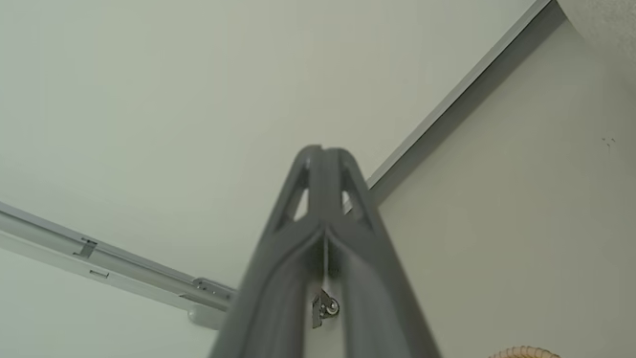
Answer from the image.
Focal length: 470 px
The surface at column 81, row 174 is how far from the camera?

90.6 cm.

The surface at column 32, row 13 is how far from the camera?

69.9 cm.

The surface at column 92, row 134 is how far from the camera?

84.8 cm.

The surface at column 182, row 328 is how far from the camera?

96.8 cm.

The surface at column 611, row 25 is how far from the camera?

31.5 cm.

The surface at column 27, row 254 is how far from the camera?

86.2 cm.

